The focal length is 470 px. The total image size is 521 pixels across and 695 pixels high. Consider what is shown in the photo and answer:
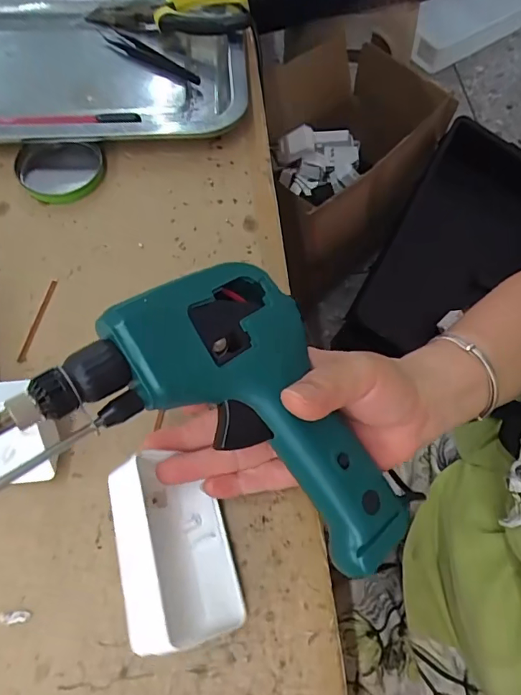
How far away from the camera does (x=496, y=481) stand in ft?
1.16

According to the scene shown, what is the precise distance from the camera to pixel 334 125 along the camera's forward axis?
1.24 meters

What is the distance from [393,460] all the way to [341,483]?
47 millimetres

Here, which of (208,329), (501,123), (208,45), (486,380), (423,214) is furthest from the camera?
(501,123)

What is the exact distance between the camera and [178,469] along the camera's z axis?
9.85 inches

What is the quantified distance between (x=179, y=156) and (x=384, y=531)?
319mm

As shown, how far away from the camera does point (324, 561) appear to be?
264 mm

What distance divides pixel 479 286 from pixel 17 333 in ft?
3.36

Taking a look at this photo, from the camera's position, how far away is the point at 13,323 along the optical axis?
32.1 centimetres

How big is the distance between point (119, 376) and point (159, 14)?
388 millimetres

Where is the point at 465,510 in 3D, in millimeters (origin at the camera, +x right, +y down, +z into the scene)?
(155, 123, 357)

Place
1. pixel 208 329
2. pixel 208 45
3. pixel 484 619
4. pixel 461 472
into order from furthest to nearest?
pixel 208 45 → pixel 461 472 → pixel 484 619 → pixel 208 329

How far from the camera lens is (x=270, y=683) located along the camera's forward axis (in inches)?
9.45

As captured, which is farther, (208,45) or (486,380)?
(208,45)

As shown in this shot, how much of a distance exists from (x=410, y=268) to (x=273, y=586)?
0.86m

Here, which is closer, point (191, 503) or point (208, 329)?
point (208, 329)

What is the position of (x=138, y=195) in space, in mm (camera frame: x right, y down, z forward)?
(-95, -118, 365)

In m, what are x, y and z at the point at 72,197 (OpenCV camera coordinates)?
(-0.146, -0.116, 0.364)

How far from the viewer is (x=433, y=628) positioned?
374mm

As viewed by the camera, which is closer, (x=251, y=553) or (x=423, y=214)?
(x=251, y=553)

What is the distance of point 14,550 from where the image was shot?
261mm

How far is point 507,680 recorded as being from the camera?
311mm

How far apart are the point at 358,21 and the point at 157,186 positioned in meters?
1.09
